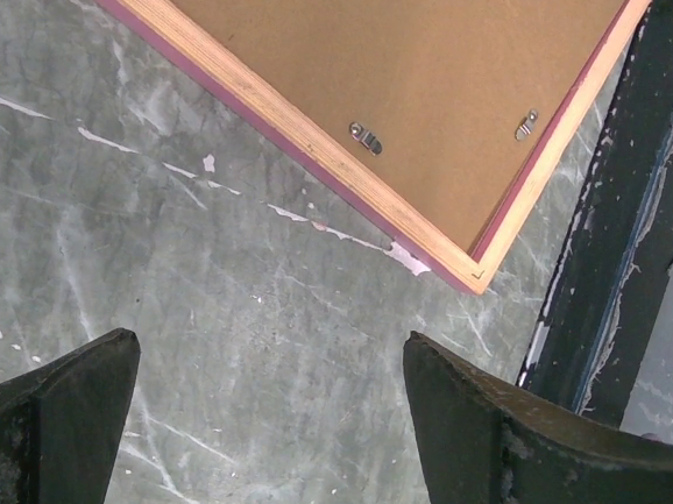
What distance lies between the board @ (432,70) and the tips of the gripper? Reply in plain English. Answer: 0.210 m in a straight line.
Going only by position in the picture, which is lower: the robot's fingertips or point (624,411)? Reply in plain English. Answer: Point (624,411) is lower in the picture.
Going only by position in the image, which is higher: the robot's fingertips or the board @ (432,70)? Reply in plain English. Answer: The board @ (432,70) is higher in the image.
